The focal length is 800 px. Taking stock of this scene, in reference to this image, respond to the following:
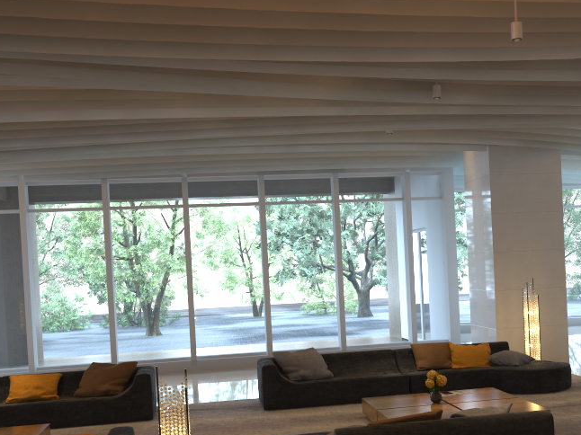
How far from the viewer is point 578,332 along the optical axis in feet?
57.2

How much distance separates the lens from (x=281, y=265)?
14.9 m

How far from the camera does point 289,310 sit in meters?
14.9

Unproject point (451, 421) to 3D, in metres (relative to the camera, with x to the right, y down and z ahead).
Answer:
(1.18, 1.50, 5.71)

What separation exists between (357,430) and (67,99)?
16.7 feet

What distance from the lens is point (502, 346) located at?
1091 cm

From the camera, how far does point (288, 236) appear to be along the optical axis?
15.0 metres

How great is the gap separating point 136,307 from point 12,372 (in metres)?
2.35

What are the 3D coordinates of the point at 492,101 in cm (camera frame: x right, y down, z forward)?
(225, -130, 887)

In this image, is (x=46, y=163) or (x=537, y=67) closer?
(x=537, y=67)

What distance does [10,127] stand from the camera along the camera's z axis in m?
10.4

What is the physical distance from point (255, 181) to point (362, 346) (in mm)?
3677

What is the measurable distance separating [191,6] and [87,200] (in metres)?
9.01

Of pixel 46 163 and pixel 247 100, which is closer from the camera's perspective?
pixel 247 100

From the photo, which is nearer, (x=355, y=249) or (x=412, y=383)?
(x=412, y=383)

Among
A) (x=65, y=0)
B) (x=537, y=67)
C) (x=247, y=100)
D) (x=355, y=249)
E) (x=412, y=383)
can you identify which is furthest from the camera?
(x=355, y=249)

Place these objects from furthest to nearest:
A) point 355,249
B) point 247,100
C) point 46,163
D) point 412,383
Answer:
point 355,249 → point 46,163 → point 412,383 → point 247,100

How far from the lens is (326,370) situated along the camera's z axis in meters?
10.4

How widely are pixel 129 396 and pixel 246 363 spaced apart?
5.07 meters

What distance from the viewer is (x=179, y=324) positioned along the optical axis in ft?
48.1

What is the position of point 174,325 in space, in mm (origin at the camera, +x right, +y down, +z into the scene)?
(-2096, 1980, 14641)

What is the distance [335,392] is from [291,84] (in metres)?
3.98

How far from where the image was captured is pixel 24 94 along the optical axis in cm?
881
